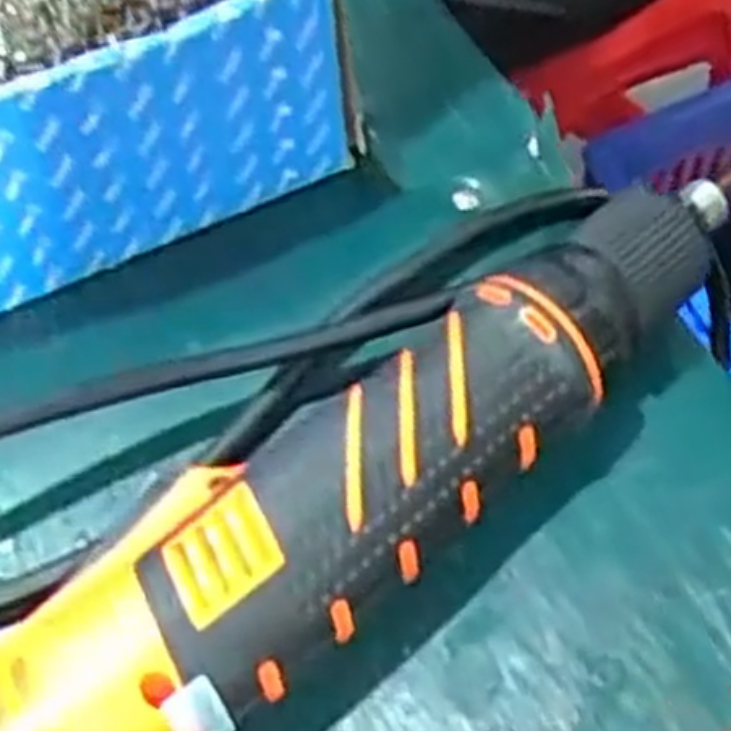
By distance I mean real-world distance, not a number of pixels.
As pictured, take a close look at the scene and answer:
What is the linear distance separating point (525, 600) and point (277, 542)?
6.7 centimetres

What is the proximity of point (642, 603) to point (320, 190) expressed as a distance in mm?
149

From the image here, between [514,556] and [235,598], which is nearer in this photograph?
[235,598]

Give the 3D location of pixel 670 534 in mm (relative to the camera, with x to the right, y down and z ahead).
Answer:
(72, 40, 284)

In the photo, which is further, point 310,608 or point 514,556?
point 514,556

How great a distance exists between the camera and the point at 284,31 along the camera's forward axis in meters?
0.30

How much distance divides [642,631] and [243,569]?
95 millimetres

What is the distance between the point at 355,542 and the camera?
0.795 ft

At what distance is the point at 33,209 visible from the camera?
30.0cm

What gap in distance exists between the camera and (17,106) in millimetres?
278

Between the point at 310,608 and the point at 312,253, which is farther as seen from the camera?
the point at 312,253

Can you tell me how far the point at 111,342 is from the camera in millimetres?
312

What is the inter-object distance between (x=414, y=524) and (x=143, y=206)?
123 millimetres

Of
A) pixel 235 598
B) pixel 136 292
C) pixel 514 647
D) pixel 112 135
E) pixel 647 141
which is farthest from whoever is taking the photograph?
pixel 647 141

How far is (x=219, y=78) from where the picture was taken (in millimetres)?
298

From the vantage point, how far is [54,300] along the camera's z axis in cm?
32.8

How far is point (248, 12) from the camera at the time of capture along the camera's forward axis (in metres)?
0.29

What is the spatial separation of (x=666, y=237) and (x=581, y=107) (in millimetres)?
609

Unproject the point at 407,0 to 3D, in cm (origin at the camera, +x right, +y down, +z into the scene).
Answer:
(1.3, -11.6, 39.6)

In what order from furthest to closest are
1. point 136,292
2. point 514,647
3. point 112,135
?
point 136,292
point 112,135
point 514,647

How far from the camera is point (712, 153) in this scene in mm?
895

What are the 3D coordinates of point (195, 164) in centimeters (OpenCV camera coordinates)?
(-4.4, -5.1, 31.6)

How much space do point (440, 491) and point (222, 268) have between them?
110mm
